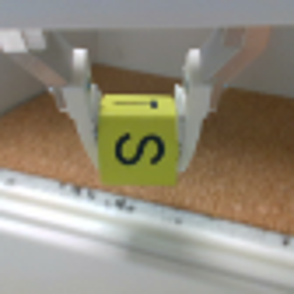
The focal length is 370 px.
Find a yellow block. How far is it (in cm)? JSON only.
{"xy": [138, 145], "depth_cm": 16.6}
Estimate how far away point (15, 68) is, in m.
0.34
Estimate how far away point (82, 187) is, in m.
0.24
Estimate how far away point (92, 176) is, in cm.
25.0
